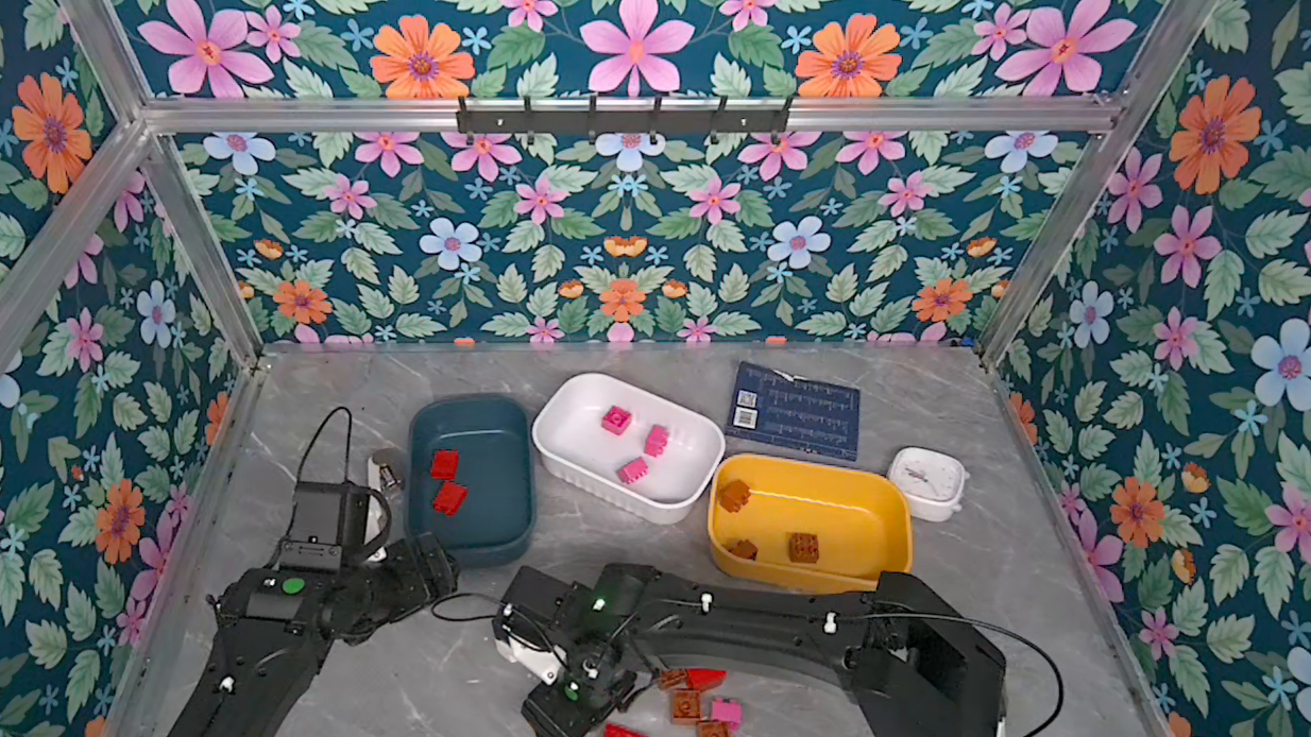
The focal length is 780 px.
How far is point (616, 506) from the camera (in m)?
1.023
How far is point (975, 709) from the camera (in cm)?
50.5
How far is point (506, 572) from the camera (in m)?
0.980
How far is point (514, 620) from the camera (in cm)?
69.1
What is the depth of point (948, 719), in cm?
48.2
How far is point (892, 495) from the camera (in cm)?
98.3
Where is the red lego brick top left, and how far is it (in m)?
(449, 502), 1.034 m
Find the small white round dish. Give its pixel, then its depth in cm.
(933, 482), 102.4 cm
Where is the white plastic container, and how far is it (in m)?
(667, 479), 1.064 m
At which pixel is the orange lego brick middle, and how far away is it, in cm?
(685, 708), 86.4 cm
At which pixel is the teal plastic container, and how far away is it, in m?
(495, 500), 1.034 m
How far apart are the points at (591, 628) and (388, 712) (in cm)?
37.9
